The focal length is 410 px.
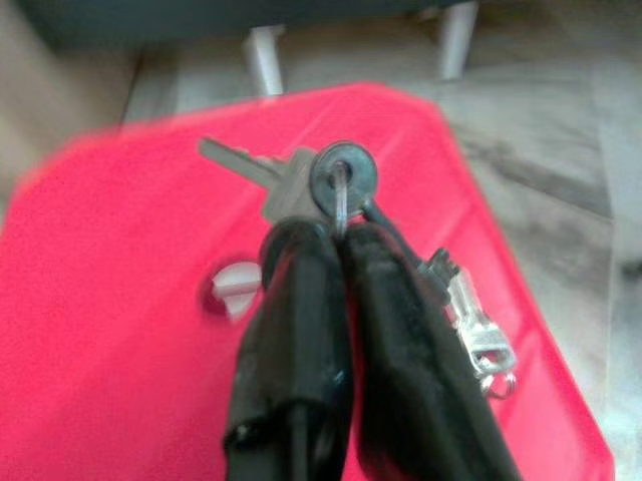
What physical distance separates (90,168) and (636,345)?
73.3 centimetres

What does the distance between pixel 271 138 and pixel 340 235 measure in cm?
16.2

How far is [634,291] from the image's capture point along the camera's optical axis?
642mm

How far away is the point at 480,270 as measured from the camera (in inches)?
7.20

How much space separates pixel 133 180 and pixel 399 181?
152 mm

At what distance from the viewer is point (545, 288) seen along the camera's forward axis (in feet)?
2.163

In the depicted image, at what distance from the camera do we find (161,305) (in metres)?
0.189

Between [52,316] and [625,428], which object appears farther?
[625,428]

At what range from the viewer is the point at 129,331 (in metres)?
0.184

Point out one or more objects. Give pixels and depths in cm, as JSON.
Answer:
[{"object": "metal clip dangling", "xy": [480, 332], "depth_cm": 16.5}]

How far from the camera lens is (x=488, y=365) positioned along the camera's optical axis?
6.18 inches

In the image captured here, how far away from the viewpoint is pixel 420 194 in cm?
21.0

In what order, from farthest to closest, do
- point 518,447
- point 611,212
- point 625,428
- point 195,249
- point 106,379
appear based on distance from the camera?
point 611,212
point 625,428
point 195,249
point 106,379
point 518,447

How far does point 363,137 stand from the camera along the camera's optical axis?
23.8cm

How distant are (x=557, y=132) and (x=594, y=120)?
87 mm

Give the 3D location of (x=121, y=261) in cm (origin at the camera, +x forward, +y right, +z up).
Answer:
(20.5, -10.0, -1.2)

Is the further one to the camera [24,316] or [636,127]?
[636,127]

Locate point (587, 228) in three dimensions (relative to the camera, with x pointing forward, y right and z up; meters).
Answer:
(0.712, 0.472, 0.015)
